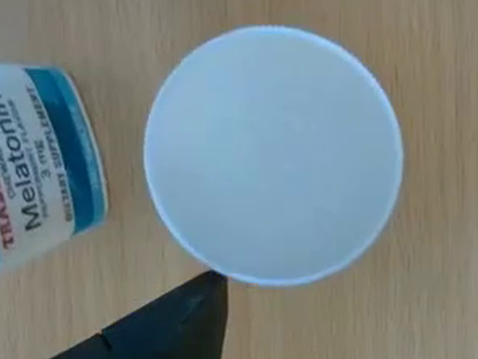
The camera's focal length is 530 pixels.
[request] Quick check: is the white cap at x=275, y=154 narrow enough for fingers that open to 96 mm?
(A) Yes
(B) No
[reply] (A)
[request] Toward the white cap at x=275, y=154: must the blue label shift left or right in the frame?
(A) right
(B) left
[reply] (A)
